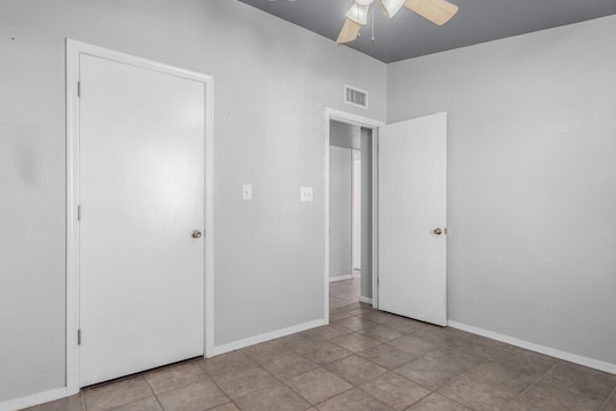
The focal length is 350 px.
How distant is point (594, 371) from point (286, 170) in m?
2.90

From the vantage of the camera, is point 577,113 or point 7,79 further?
point 577,113

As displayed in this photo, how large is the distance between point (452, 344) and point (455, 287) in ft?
2.12

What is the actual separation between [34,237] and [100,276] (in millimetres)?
425

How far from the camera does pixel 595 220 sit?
2695 millimetres

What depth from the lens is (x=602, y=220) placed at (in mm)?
2666

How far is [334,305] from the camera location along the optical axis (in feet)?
13.6

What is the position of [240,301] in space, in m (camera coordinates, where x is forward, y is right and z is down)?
(2.88, -0.56, 0.79)

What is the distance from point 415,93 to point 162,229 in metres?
2.90

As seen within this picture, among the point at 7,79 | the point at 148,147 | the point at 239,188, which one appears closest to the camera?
the point at 7,79

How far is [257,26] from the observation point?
297cm

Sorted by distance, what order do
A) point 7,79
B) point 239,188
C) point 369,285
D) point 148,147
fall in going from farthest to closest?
point 369,285, point 239,188, point 148,147, point 7,79

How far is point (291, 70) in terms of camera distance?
3215 millimetres

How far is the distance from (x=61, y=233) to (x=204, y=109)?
1.28 metres

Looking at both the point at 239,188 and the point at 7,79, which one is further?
the point at 239,188

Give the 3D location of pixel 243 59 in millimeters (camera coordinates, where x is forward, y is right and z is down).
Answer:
(2908, -528, -1204)

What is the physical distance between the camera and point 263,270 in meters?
3.02

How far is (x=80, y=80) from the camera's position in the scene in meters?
2.21

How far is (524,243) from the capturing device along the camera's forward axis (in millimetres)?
3045

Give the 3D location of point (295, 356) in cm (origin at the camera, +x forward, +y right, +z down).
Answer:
(274, -10, 119)

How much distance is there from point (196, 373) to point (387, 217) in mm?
2435

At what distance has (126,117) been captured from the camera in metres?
2.37

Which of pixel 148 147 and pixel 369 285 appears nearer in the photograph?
pixel 148 147
